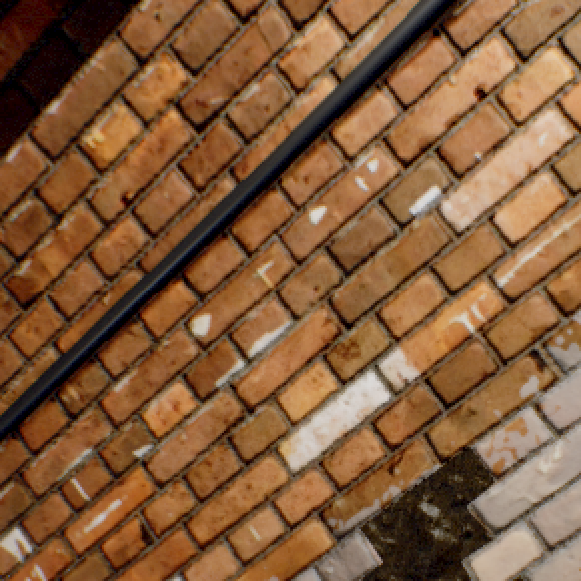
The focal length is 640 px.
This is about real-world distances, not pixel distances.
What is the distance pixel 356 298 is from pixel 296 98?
45 centimetres

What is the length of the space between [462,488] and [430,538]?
0.44 ft

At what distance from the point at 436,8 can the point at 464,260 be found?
489 millimetres

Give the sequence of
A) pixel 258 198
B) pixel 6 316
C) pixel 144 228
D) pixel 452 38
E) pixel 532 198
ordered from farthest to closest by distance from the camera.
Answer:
1. pixel 6 316
2. pixel 144 228
3. pixel 258 198
4. pixel 452 38
5. pixel 532 198

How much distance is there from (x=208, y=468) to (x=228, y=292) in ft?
1.38

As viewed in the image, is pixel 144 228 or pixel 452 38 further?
pixel 144 228

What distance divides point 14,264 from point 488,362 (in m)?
1.19

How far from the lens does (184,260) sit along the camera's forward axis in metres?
1.59

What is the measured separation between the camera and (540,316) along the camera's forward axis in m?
1.27

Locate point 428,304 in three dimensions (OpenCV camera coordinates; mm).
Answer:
(301, 33, 1377)

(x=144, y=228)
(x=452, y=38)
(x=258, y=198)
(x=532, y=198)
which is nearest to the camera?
(x=532, y=198)

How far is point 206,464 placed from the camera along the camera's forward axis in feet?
5.12

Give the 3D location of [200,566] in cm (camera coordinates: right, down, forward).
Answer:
(-22, 68, 153)

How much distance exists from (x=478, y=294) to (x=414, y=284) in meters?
0.14

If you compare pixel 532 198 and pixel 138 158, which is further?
pixel 138 158

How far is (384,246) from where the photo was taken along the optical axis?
144 cm

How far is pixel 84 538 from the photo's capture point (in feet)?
5.53

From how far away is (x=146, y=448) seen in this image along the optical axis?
5.36 feet

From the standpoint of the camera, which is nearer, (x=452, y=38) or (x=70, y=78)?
(x=452, y=38)

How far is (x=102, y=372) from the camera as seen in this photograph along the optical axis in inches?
66.8

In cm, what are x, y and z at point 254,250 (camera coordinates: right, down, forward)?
(-7, -8, 156)

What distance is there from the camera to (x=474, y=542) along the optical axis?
1.25m

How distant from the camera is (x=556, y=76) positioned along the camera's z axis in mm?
1327
